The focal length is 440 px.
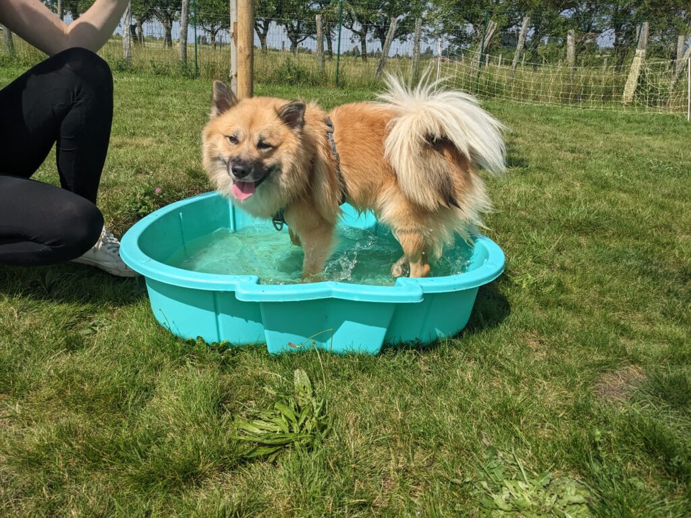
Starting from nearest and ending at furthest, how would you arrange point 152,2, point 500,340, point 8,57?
point 500,340
point 8,57
point 152,2

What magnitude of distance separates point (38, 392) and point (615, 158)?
715 cm

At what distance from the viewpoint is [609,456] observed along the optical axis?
1.59 m

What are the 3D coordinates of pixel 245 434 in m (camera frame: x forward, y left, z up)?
(1.67, 0.38, -0.67)

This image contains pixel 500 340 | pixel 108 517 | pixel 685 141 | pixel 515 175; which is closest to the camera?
pixel 108 517

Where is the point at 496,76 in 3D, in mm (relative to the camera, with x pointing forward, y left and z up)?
(12414, -4315, 5199)

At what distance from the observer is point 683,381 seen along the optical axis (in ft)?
6.23

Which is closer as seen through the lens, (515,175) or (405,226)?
(405,226)

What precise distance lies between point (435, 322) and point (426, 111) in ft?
3.89

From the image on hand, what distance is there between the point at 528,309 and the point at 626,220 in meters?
2.13

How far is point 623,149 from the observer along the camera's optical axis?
7.05 meters

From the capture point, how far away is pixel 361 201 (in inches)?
110

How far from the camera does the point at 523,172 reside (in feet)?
17.4

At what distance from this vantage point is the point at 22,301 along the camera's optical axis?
7.62 ft

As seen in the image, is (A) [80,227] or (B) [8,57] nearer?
(A) [80,227]

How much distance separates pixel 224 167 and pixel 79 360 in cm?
133

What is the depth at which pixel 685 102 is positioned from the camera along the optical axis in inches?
438

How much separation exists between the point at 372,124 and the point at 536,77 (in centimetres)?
1172

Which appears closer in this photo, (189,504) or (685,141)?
(189,504)

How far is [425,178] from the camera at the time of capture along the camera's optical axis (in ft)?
8.18

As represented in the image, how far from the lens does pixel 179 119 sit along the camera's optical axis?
6.33 m

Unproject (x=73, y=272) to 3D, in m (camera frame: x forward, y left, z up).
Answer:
(2.63, 1.64, -0.08)

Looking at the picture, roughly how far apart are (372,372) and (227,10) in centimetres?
3634
